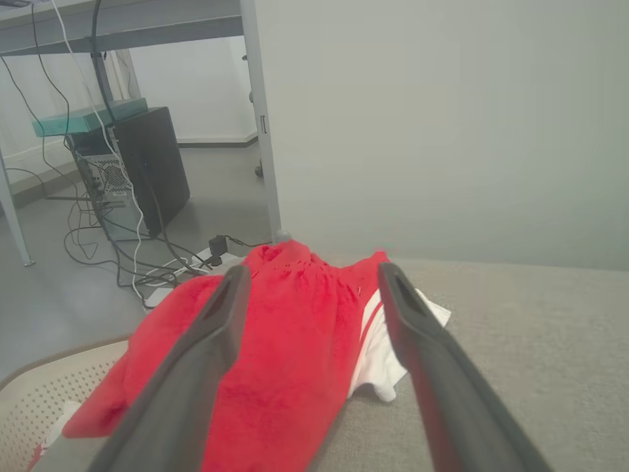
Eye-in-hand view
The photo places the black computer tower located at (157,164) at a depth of 1.419m.
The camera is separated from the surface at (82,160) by 1.193m.
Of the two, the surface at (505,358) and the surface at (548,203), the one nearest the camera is the surface at (505,358).
